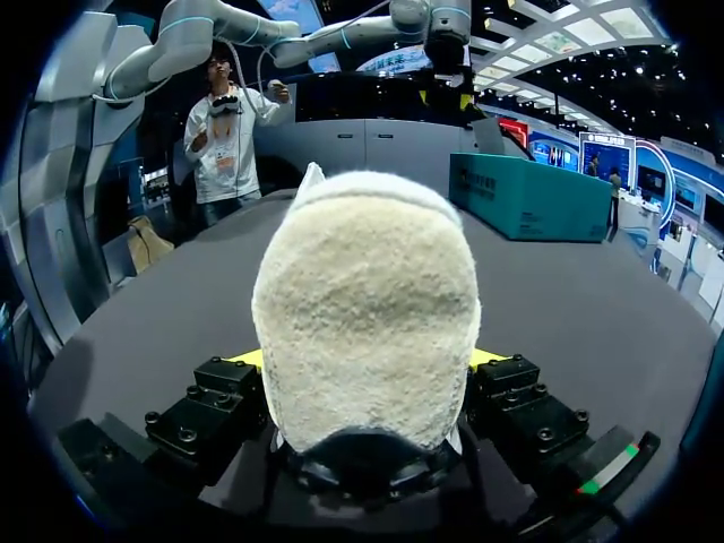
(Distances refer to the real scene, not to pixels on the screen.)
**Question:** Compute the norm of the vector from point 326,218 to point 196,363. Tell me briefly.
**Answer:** Estimated: 16.9 centimetres.

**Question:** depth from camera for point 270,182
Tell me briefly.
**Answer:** Its depth is about 243.7 centimetres.

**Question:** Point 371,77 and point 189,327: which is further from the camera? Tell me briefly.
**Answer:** Point 371,77 is more distant.

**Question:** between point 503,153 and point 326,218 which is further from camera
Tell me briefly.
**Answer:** Point 503,153 is further away.

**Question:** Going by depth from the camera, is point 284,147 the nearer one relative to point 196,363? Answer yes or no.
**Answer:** No

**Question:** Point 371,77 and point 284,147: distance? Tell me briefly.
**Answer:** About 126.3 centimetres apart.

